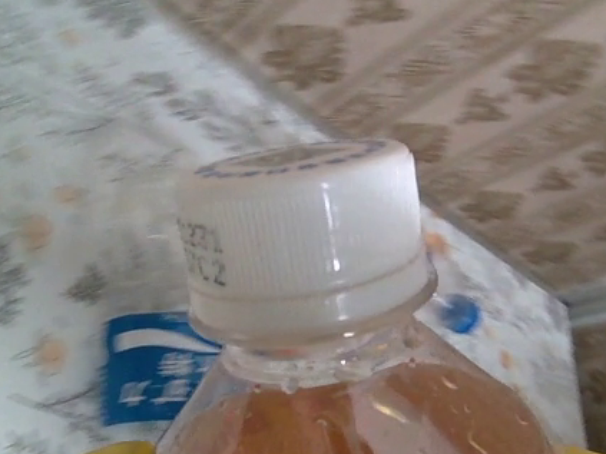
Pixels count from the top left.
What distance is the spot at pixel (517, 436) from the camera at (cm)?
The camera is 7.6cm from the spot at pixel (517, 436).

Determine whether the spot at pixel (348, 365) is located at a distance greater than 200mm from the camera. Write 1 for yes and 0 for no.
0

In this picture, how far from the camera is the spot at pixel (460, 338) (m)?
Its depth is about 0.511m.

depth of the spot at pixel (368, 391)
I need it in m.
The camera is 0.072m from the spot at pixel (368, 391).

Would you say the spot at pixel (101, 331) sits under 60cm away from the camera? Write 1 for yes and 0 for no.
1

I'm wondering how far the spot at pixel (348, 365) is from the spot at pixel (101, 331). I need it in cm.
That's roughly 23.2cm.

